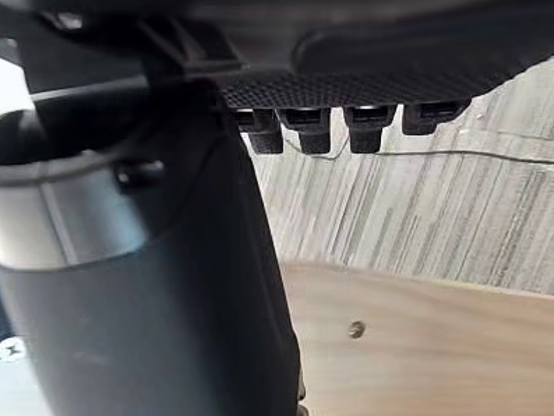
The surface at (x=510, y=46) has a depth from the camera of 53 millimetres.
The distance from the camera to the surface at (x=274, y=84) is 64 millimetres.
As far as I can tell, the surface at (x=163, y=201) is 52 millimetres from the camera.
